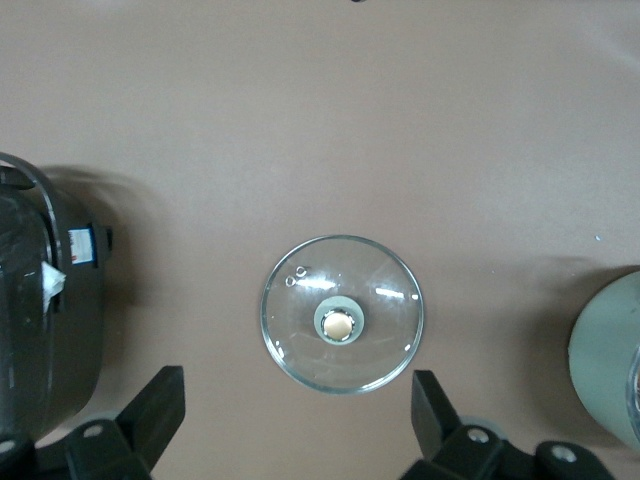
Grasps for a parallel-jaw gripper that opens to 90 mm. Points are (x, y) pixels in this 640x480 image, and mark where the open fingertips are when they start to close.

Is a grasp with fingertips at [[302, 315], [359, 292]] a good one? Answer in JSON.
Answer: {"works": false, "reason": "slips"}

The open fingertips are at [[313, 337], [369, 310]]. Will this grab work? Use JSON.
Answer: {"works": true}

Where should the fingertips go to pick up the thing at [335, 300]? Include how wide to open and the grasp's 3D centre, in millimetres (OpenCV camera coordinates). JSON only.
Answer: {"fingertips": [[313, 336], [361, 298]], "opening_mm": 89, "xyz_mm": [21, 105, 557]}

